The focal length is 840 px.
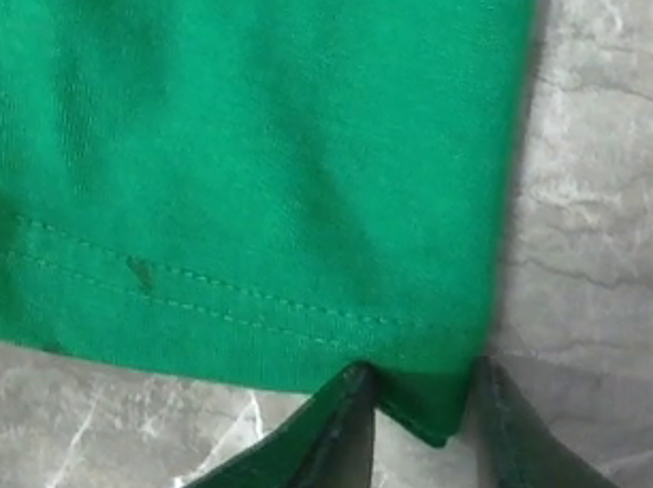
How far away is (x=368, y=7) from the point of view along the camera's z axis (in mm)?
130

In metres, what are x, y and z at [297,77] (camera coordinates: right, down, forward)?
(-0.004, -0.027, 0.139)

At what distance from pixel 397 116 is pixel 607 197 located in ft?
0.116

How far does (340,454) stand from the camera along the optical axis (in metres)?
0.107

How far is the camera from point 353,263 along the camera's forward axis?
0.145 metres

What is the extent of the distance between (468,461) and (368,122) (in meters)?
0.066

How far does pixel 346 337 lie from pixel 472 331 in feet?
0.075

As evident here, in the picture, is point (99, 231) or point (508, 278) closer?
point (508, 278)

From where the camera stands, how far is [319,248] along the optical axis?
14.7 centimetres

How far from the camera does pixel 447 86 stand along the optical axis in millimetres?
129

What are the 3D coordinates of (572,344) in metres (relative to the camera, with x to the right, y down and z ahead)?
(0.042, 0.017, 0.138)

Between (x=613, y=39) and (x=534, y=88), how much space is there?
0.014 meters

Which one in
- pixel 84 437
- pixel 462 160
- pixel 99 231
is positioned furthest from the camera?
pixel 84 437

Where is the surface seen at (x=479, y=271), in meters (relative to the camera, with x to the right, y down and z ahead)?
(0.026, 0.005, 0.138)

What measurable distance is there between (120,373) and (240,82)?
7.3 centimetres

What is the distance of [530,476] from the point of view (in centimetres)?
9.1

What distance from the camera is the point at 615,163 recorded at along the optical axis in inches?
4.90

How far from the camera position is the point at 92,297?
0.542 ft

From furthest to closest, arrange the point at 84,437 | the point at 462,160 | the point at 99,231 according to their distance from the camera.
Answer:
the point at 84,437
the point at 99,231
the point at 462,160

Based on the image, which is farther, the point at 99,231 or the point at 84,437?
the point at 84,437

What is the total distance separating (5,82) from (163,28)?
0.106 feet

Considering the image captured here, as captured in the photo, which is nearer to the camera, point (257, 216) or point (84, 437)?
point (257, 216)

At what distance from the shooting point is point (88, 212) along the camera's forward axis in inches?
6.34
